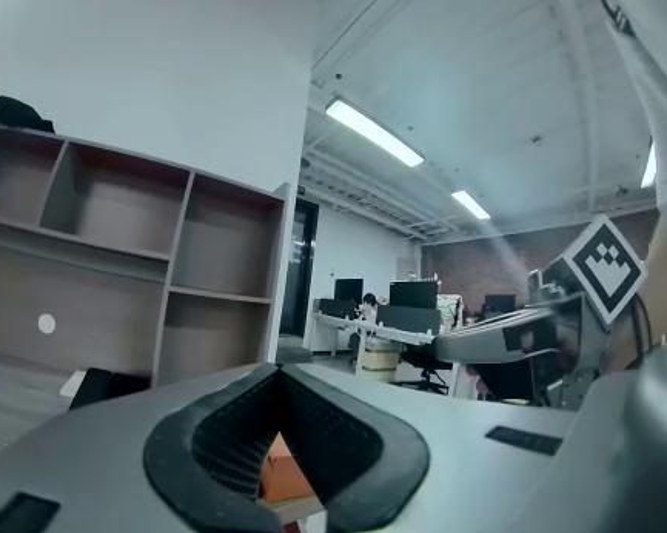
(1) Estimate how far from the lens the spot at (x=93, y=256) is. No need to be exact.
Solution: 382 millimeters
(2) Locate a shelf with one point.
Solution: (x=110, y=261)
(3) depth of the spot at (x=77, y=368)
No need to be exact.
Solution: 342 millimeters
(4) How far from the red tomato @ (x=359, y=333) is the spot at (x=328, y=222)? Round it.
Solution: I don't see the red tomato anywhere in the frame.
